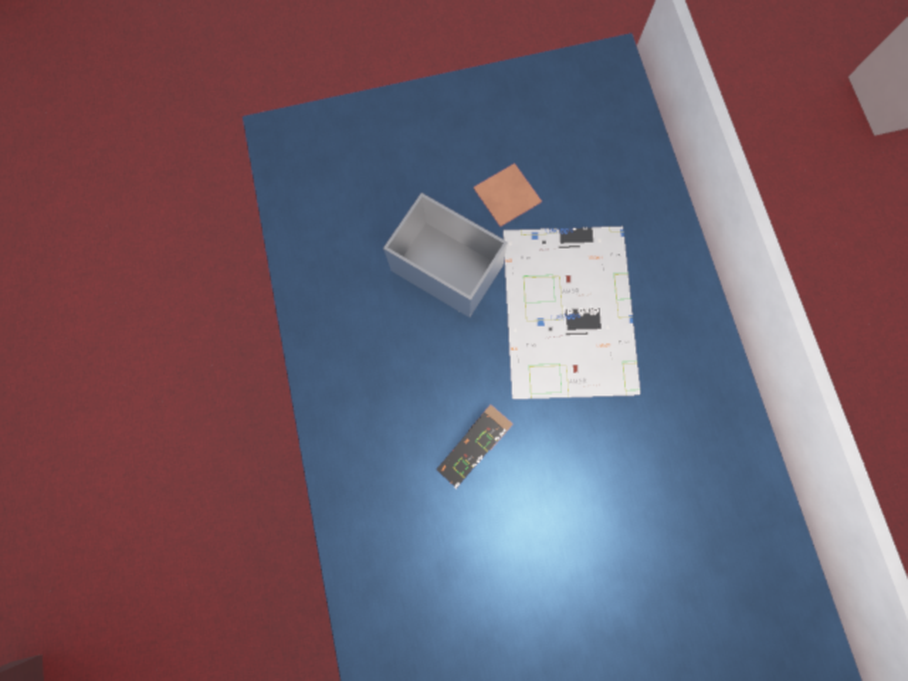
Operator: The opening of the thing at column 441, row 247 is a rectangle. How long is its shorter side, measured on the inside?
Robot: Approximately 10.1 centimeters.
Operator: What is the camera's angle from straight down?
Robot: Approximately 13°.
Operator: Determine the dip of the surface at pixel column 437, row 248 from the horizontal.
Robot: Approximately 0°.
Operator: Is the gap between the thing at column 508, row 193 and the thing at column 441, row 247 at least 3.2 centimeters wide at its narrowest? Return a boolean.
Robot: True
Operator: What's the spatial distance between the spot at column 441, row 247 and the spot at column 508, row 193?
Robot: Approximately 15.6 centimeters.
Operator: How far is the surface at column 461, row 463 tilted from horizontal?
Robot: Approximately 10°.
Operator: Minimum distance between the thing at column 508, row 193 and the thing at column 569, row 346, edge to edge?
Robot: Approximately 1.0 centimeters.
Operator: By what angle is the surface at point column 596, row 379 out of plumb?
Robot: Approximately 90°.
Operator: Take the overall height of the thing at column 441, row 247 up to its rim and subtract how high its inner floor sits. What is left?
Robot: Approximately 10.0 centimeters.
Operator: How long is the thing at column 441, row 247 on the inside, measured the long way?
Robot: Approximately 15.1 centimeters.
